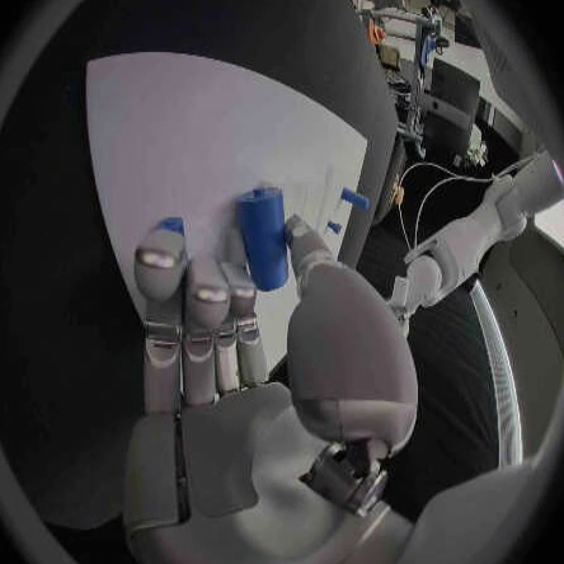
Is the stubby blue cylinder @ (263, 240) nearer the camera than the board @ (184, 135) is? no
